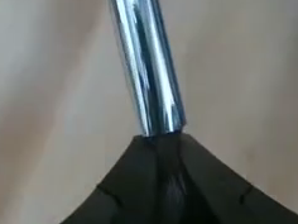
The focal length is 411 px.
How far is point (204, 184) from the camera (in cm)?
7.6
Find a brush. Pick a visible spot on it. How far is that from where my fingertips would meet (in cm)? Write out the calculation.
Where the fingertips would meet: pixel (165, 154), depth: about 11.0 cm
Brush: pixel (131, 41), depth: about 9.5 cm
Forward = object depth - fingertip depth = 9.5 - 11.0 = -1.5 cm
Right of the fingertips: about -0.9 cm
Down from the fingertips: about -2.9 cm
Total distance = sqrt(forward^2 + right^2 + down^2) = sqrt((-1.5)^2 + (-0.9)^2 + (-2.9)^2) = 3.4 cm
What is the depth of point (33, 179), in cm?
19.4
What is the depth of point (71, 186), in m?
0.195
